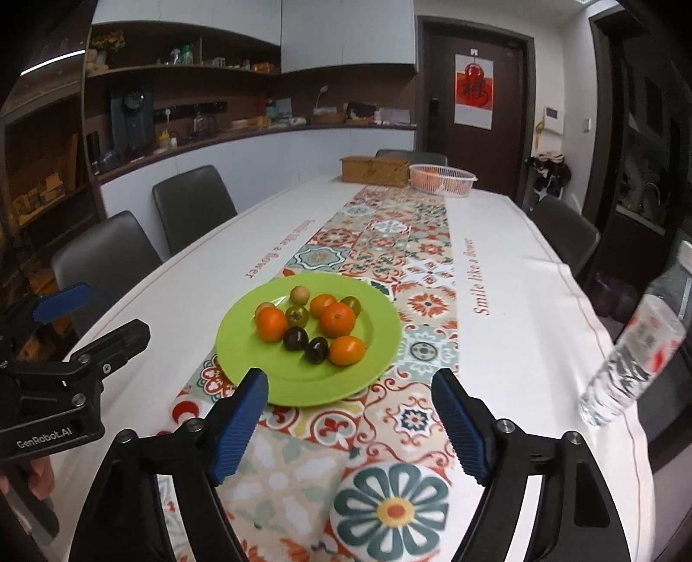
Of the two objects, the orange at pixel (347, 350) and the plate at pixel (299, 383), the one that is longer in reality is the plate.
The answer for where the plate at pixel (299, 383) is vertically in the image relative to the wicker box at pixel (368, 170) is down.
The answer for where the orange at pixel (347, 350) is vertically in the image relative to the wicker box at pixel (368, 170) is down.
